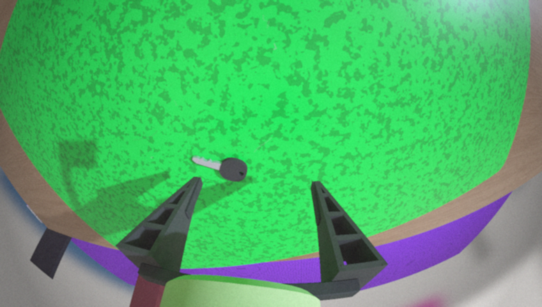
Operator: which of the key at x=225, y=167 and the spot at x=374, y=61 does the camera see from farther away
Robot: The key at x=225, y=167.
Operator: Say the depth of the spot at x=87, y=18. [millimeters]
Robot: 70 millimeters.
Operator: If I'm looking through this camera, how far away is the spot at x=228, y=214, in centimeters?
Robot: 17.6 centimeters.
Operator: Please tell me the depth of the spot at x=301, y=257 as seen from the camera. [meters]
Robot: 0.235 meters.
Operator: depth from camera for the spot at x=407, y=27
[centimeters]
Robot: 8.3 centimeters.
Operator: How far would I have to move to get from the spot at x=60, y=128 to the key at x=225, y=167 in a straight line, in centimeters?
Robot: 17.6 centimeters.
